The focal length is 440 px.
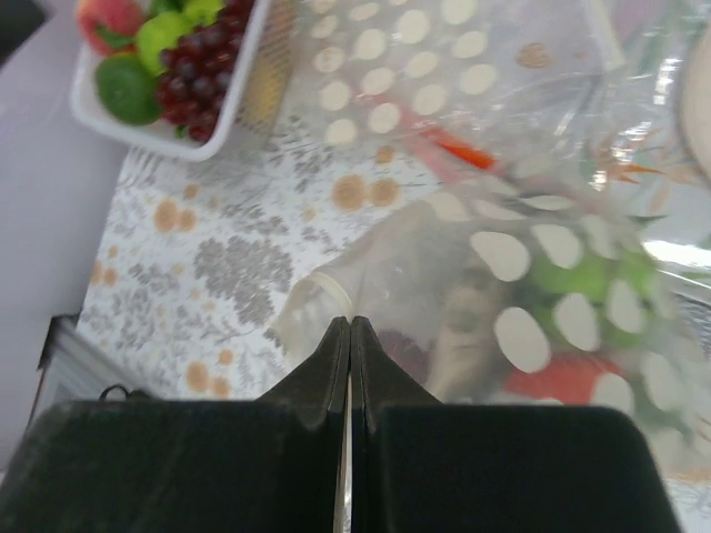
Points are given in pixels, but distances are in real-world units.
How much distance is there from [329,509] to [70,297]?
77.9 centimetres

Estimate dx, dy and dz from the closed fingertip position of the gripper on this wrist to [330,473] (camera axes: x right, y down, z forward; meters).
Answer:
(-0.002, 0.006, -0.095)

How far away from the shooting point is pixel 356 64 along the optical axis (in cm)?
41.2

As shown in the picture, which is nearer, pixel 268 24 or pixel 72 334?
pixel 268 24

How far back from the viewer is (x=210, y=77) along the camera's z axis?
1.345 ft

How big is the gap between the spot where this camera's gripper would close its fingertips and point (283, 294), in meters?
0.356

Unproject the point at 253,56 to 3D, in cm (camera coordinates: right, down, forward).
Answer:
(-9.7, -20.4, 41.1)

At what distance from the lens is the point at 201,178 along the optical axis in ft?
1.845

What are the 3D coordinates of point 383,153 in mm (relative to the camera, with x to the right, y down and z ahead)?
(29, -121, 449)

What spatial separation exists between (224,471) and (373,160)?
0.443 metres

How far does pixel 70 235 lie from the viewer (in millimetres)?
655

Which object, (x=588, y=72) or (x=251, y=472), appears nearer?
(x=251, y=472)

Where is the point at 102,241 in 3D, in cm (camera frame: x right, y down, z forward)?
(-38.0, -4.5, 64.9)

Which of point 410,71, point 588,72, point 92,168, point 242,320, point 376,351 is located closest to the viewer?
point 376,351

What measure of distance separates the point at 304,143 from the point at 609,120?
0.983 ft

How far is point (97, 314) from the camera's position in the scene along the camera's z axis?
64.9 centimetres

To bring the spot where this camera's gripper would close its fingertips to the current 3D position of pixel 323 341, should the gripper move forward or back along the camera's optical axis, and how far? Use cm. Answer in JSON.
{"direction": "back", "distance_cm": 3.1}

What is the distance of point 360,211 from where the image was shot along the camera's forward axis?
18.01 inches

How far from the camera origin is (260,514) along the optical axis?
31 millimetres

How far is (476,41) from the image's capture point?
37.3 centimetres

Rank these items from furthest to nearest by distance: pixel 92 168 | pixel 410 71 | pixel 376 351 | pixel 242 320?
1. pixel 92 168
2. pixel 242 320
3. pixel 410 71
4. pixel 376 351

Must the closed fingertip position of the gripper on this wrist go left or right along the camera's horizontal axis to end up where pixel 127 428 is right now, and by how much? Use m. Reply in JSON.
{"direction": "left", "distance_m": 0.016}

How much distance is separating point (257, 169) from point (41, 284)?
1.328 ft

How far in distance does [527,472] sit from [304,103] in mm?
511

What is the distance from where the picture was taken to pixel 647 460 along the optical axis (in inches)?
1.25

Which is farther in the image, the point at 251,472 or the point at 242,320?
the point at 242,320

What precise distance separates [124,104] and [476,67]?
0.361m
